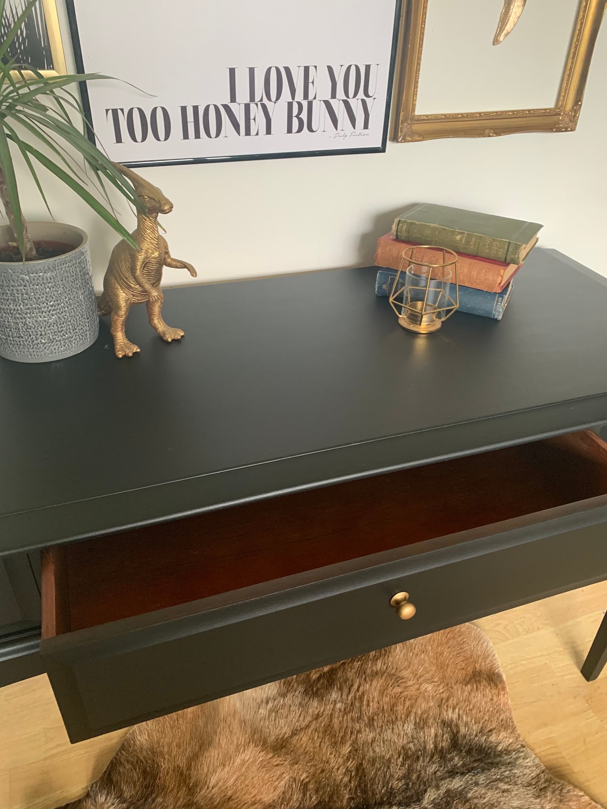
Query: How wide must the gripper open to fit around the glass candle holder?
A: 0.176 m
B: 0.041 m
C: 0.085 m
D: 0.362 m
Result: C
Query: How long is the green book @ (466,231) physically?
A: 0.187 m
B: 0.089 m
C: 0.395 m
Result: A
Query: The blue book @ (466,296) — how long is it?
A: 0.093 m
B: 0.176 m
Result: B
